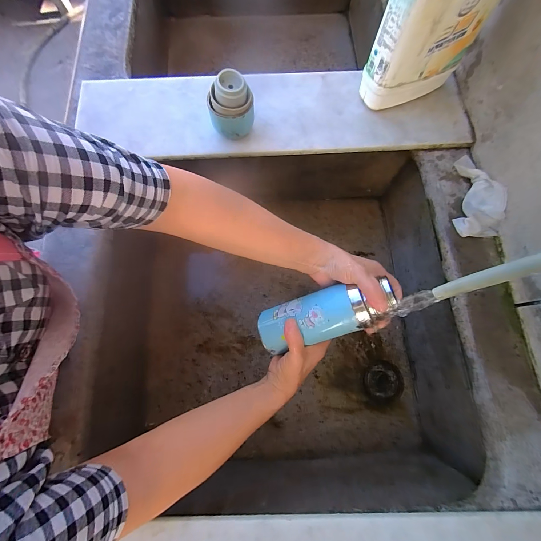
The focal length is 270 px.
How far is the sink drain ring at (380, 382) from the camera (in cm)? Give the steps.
Edge pixels: (383, 360), (383, 404)
Actual size ≈ 8.8 cm
Apparent size = 404 − 360 = 44 px
Distance = focal length × actual size ÷ apparent size = 270 × 8.8 ÷ 44 = 54.0 cm
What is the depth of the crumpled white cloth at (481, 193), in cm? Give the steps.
Edge pixels: (467, 155), (465, 237)
Actual size ≈ 11.8 cm
Apparent size = √((467 − 465)² + (237 − 155)²) = 82 px
Distance = focal length × actual size ÷ apparent size = 270 × 11.8 ÷ 82 = 38.9 cm
